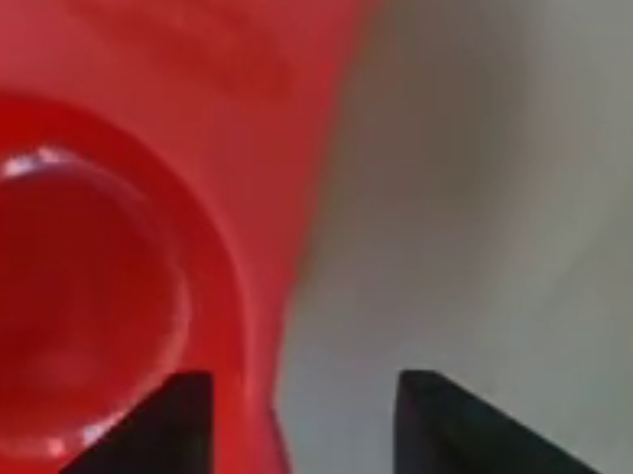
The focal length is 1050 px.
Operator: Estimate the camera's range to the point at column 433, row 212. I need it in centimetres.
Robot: About 14.2 cm
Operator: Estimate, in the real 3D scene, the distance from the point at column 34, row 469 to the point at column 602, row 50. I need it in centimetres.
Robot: About 9.1 cm
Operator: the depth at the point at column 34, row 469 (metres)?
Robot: About 0.135 m
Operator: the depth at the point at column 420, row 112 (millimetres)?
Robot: About 138 mm
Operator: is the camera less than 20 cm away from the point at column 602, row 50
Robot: Yes
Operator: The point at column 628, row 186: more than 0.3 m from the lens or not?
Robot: No
